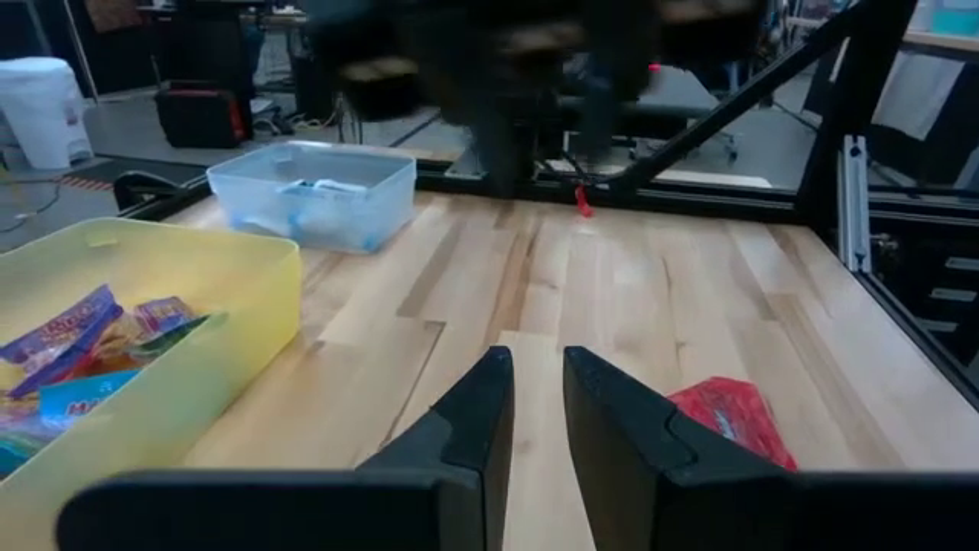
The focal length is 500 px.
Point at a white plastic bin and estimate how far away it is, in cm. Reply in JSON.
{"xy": [321, 193], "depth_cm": 46.6}
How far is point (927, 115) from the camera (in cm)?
295.3
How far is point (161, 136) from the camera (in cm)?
398.3
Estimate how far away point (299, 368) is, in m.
0.337
